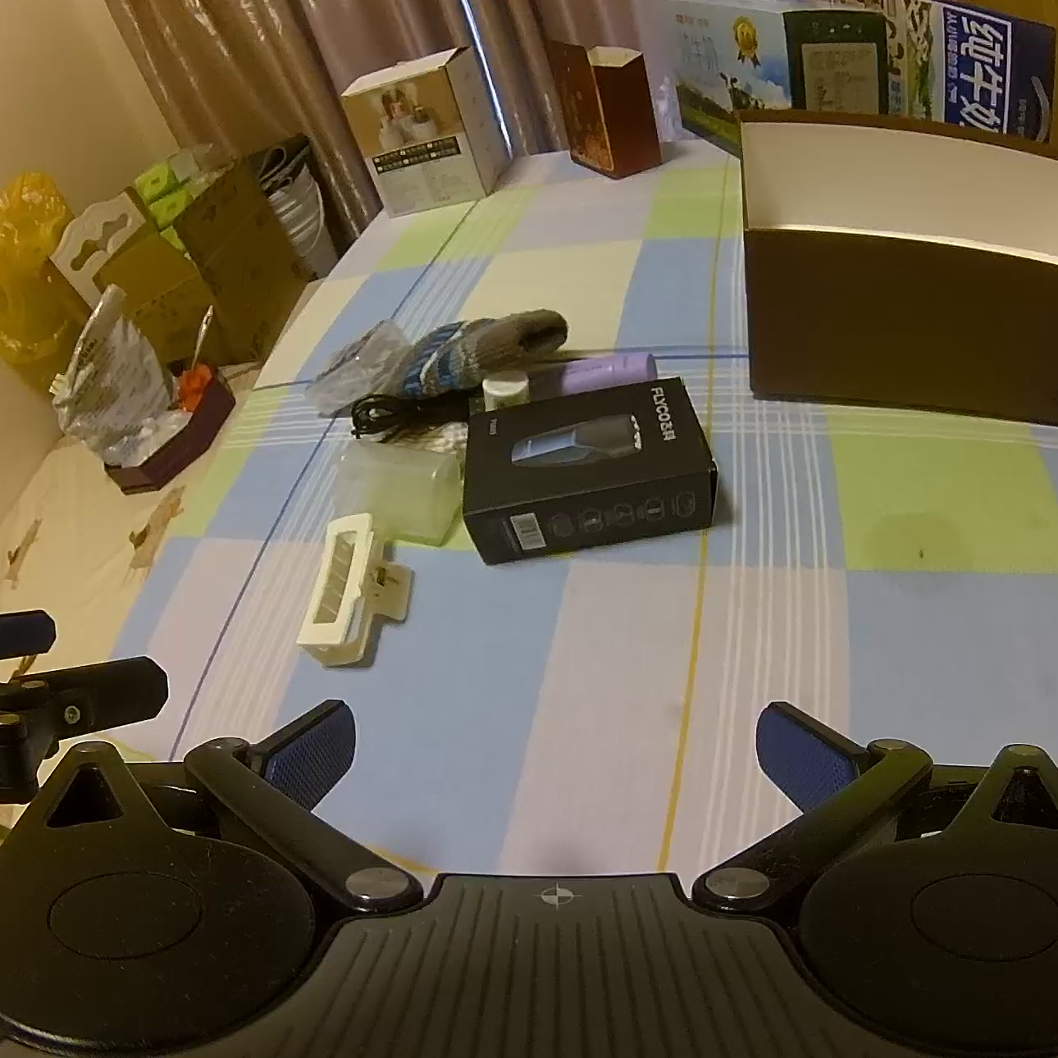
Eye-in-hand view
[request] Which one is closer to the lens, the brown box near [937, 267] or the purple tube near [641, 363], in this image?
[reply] brown box
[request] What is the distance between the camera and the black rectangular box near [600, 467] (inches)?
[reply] 12.0
